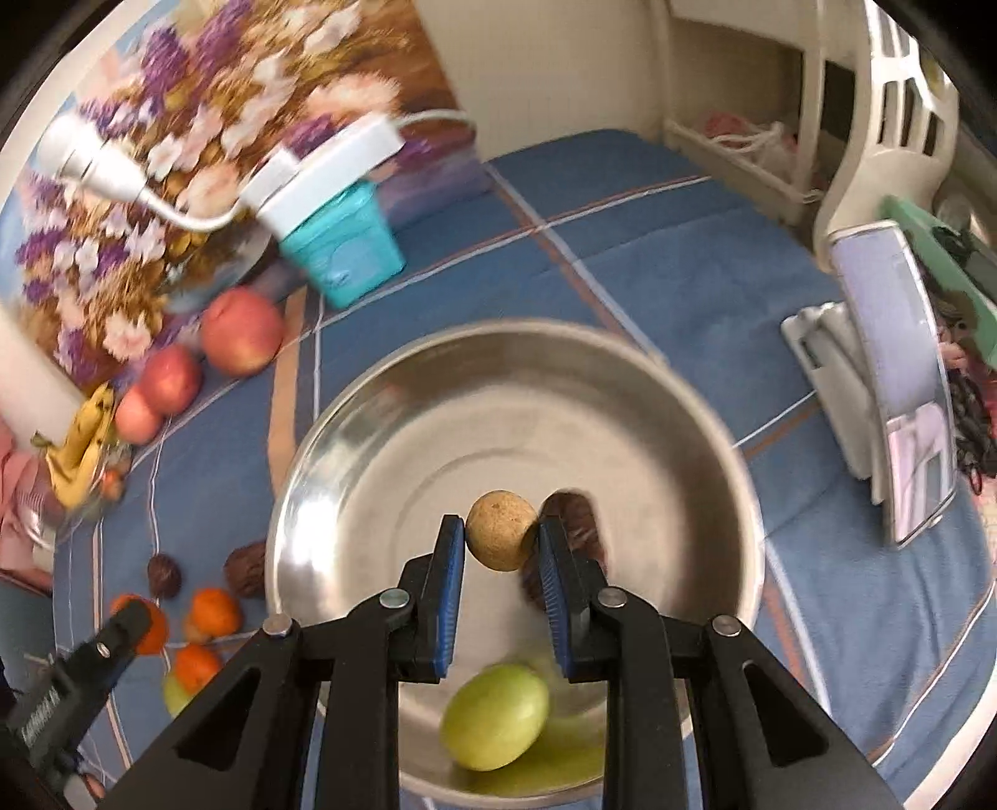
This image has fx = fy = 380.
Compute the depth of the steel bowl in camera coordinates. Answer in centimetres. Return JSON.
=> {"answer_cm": 20.1}
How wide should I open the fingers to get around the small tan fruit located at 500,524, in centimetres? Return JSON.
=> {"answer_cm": 2.2}
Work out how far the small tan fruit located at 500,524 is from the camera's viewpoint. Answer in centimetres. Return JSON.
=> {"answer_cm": 11.5}
